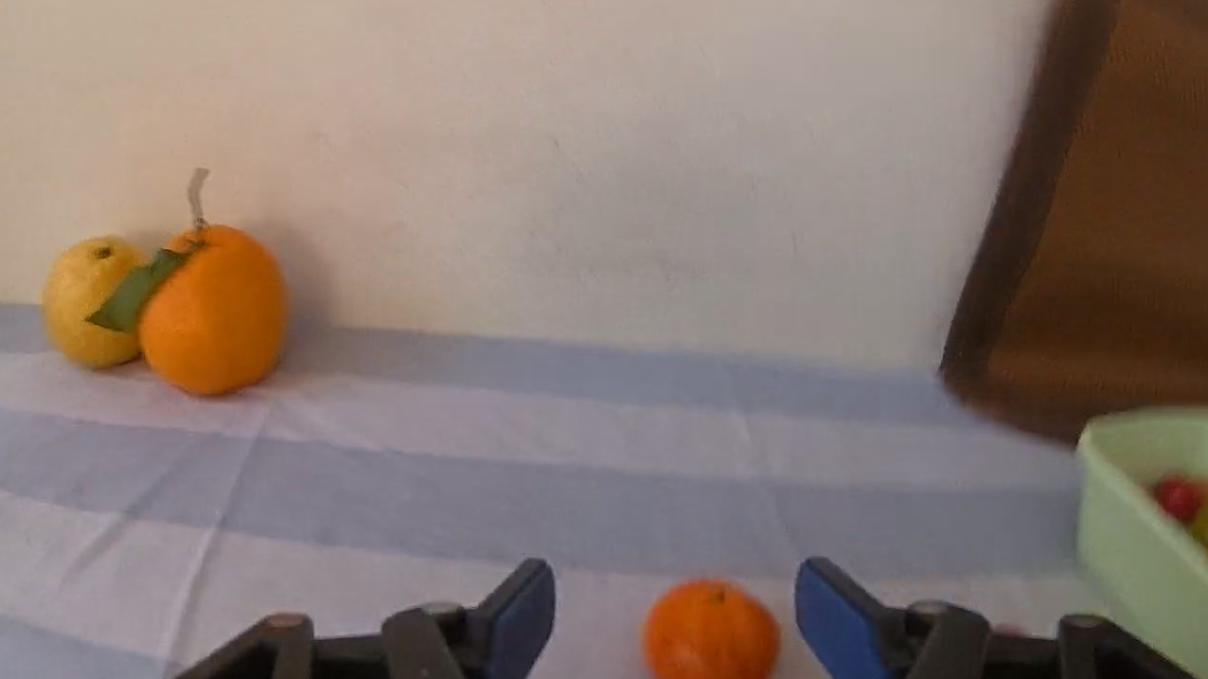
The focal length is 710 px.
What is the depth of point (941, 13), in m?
0.32
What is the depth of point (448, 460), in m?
0.28
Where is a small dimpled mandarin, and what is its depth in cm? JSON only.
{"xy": [711, 643], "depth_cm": 18.1}
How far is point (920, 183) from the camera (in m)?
0.38
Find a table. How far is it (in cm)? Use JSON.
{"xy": [440, 480], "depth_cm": 26.4}
